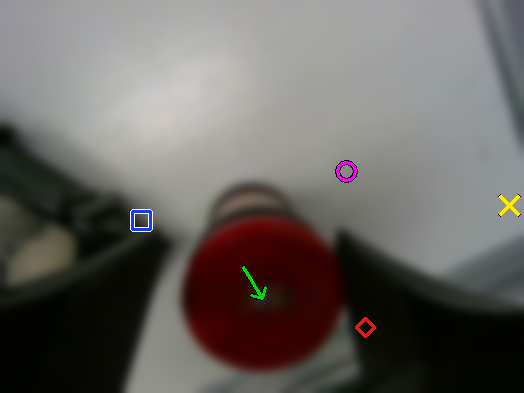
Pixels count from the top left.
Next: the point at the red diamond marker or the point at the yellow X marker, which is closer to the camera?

the point at the red diamond marker

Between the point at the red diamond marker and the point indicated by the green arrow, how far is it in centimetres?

3.8 centimetres

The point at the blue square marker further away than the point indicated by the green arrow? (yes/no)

yes

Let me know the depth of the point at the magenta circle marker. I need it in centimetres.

25.7 centimetres

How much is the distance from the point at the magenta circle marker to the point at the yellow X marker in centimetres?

14.9 centimetres

